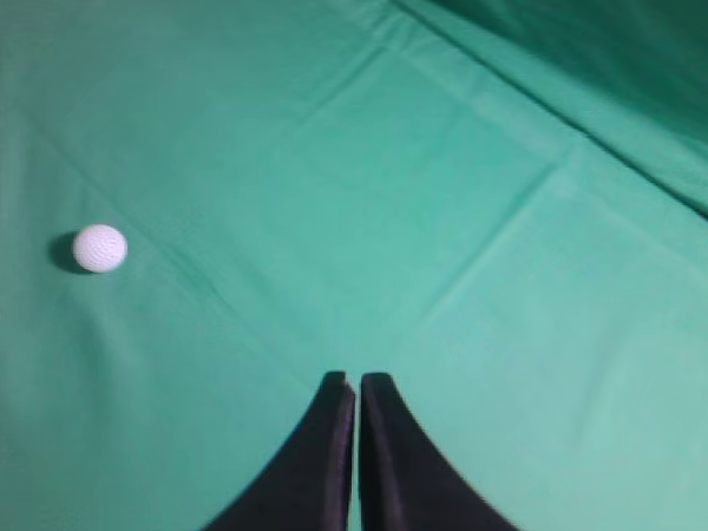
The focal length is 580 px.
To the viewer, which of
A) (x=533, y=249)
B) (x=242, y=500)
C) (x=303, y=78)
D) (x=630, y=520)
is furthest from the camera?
(x=303, y=78)

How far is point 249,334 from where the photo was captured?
0.505 m

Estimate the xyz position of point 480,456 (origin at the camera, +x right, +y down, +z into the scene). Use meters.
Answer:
(0.101, 0.151, 0.468)

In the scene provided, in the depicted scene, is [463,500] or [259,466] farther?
[259,466]

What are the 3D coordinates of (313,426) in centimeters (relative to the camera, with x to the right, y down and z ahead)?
(-0.6, 2.5, 9.2)

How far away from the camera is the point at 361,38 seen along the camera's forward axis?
641 millimetres

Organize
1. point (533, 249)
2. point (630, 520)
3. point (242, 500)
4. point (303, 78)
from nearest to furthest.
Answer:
point (242, 500) → point (630, 520) → point (533, 249) → point (303, 78)

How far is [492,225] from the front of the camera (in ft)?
1.802

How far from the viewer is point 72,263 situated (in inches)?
20.73

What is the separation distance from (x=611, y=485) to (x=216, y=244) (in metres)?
0.387

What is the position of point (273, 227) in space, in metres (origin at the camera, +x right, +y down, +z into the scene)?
(-0.077, -0.036, 0.547)

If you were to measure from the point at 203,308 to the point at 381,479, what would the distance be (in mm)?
456

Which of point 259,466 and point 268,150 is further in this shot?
point 268,150

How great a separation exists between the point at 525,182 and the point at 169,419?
390 millimetres

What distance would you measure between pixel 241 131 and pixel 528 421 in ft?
1.262

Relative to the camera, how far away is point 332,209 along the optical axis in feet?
1.822

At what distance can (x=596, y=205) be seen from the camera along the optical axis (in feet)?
1.837

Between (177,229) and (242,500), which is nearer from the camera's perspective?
(242,500)

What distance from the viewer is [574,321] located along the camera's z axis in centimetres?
51.4

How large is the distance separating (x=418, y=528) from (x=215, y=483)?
1.409 feet

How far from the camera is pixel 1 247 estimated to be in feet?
1.736

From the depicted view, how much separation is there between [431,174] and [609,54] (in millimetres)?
203

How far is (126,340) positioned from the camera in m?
0.501
